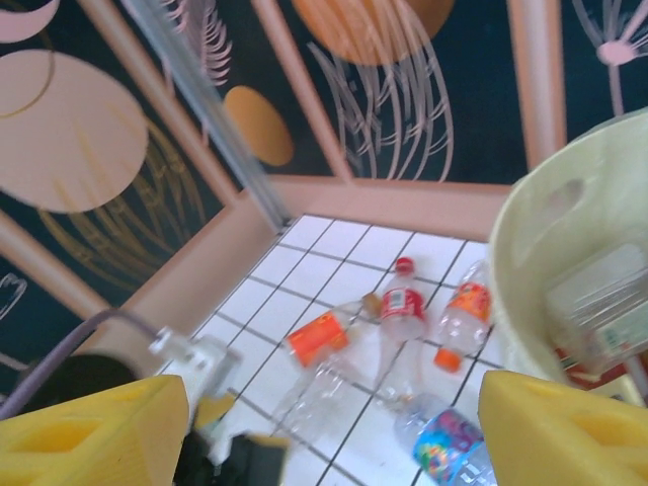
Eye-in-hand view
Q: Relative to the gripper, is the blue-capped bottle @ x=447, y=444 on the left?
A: No.
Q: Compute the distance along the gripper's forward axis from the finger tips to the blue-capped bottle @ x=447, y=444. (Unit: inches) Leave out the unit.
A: 7.5
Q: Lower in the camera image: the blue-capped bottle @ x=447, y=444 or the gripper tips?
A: The blue-capped bottle @ x=447, y=444.
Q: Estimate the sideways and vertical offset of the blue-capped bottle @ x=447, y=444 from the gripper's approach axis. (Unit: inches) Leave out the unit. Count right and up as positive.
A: (4.6, -10.6)
